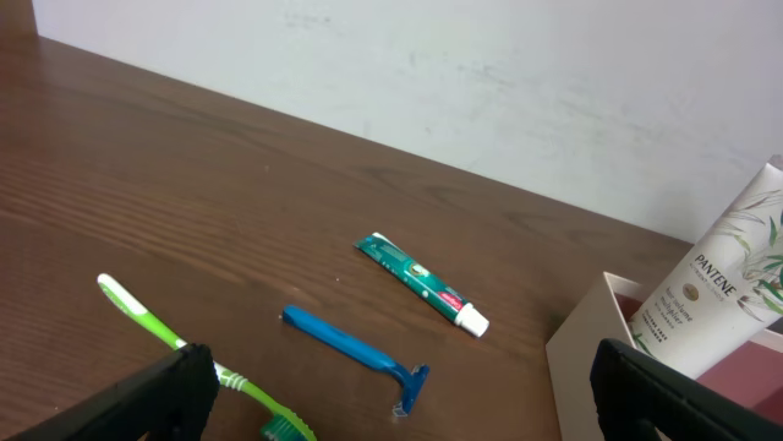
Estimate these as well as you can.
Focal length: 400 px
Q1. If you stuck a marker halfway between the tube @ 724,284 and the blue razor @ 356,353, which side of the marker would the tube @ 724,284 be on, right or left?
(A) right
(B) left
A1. (A)

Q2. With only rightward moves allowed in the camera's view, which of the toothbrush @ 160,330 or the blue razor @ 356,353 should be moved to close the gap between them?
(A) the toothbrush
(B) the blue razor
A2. (A)

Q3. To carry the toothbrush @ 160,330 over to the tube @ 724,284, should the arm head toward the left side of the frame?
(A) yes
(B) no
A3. (B)

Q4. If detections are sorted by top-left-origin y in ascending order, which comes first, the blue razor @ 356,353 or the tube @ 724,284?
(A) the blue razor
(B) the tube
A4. (B)

